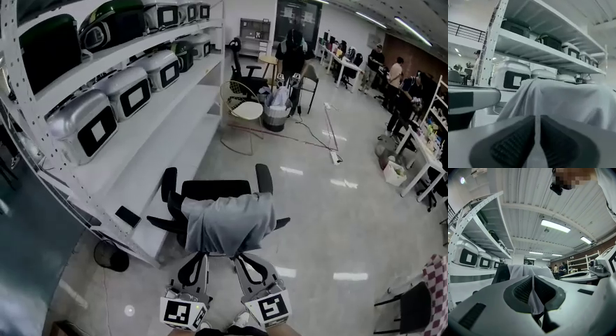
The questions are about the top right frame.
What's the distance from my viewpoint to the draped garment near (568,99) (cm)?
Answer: roughly 17 centimetres
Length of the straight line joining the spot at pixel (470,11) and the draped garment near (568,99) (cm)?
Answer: roughly 758 centimetres
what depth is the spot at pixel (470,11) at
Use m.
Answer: roughly 4.86 metres
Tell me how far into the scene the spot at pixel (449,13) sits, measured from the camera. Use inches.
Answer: roughly 169 inches
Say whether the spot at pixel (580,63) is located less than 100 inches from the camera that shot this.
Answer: yes
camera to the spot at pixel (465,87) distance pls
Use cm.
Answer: roughly 13 centimetres
